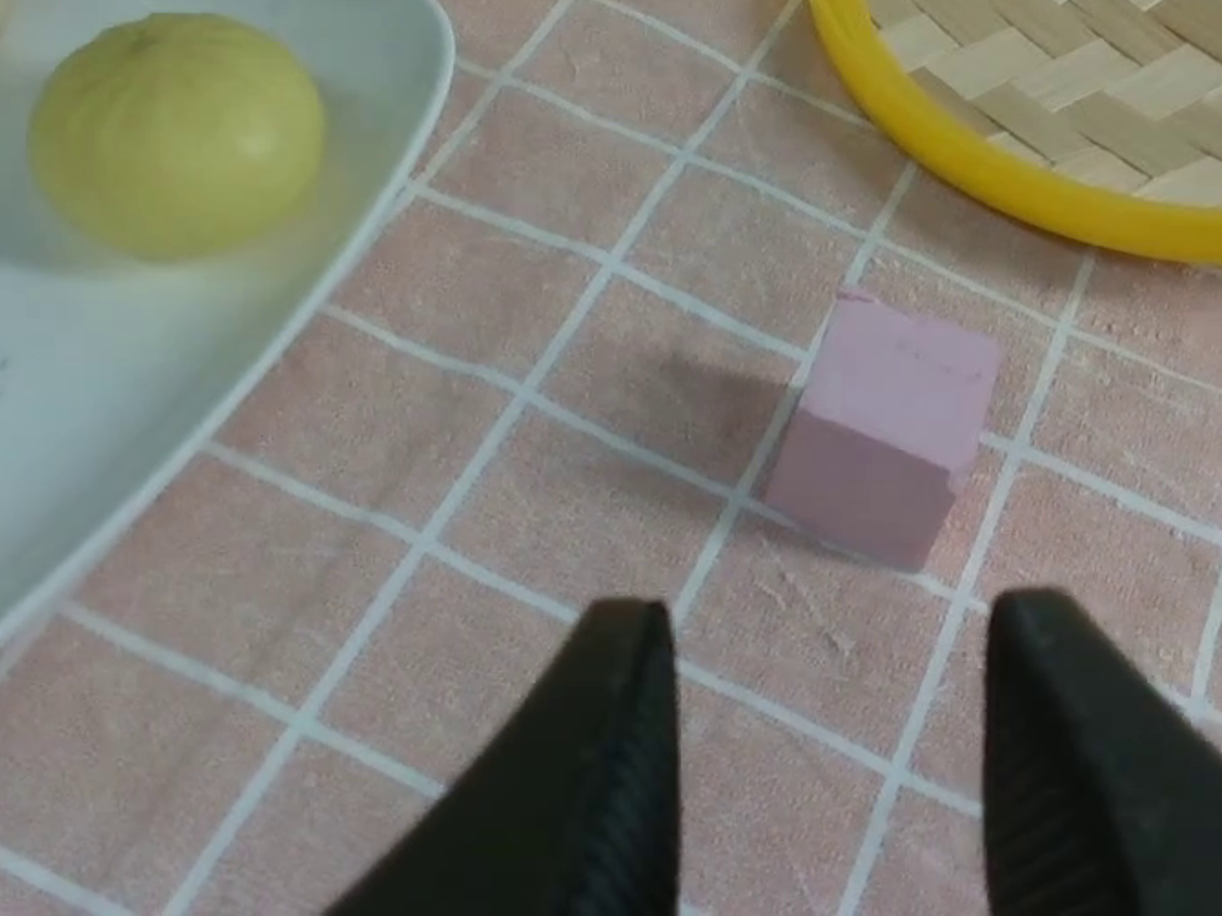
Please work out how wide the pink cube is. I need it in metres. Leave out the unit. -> 0.033
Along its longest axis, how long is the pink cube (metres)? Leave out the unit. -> 0.048
